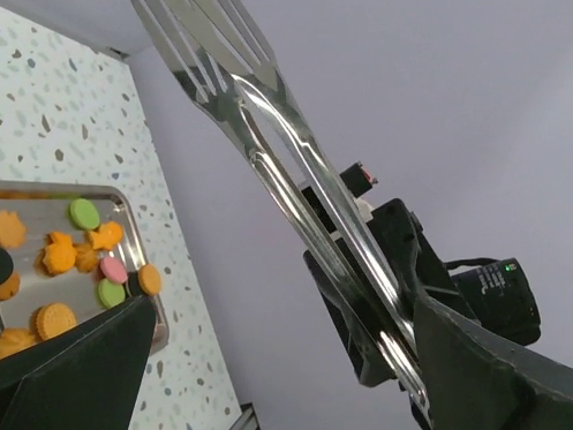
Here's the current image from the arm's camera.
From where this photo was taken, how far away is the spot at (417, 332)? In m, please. ~0.139 metres
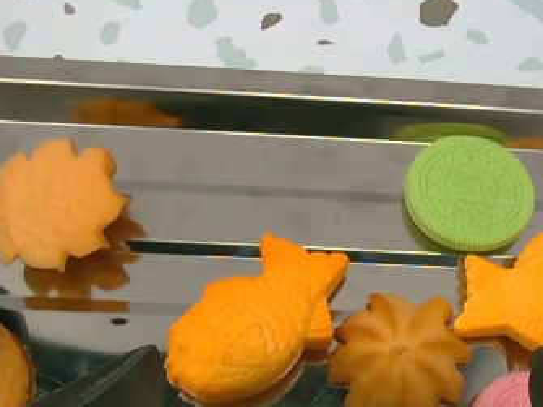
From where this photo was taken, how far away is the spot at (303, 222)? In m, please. ~0.217 metres
